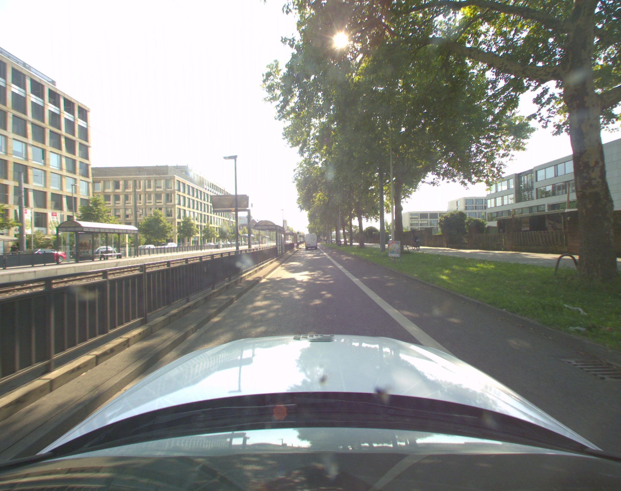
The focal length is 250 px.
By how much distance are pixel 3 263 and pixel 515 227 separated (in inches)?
1322

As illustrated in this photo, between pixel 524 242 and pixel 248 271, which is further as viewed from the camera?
pixel 524 242

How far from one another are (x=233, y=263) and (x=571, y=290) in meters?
9.15

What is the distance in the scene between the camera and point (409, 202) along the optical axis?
36.7m

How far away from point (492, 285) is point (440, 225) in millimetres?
24963

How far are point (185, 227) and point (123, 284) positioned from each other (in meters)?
56.1

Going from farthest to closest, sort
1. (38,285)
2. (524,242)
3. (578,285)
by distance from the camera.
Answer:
(524,242), (38,285), (578,285)

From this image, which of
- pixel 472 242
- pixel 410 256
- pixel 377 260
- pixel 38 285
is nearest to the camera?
pixel 38 285

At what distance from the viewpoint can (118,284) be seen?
7.45 metres

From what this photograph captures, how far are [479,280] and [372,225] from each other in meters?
59.9

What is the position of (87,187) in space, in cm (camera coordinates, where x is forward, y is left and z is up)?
(5227, 4692, 1195)

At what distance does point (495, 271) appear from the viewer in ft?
28.8

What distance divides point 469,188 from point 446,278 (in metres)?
14.8

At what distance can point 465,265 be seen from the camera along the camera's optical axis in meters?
11.4

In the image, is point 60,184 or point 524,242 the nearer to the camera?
point 524,242

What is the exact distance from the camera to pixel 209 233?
235ft

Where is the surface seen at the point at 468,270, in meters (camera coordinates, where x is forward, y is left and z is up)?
(10.03, -6.32, -0.96)

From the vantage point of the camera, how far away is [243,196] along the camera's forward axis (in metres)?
11.6

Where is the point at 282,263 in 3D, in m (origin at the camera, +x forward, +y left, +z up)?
(17.83, 1.98, -1.26)

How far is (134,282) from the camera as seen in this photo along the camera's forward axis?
7.68 metres

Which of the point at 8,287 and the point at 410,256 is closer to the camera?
the point at 8,287

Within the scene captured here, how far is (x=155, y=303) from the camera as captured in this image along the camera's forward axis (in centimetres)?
438

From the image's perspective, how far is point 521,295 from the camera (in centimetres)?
565
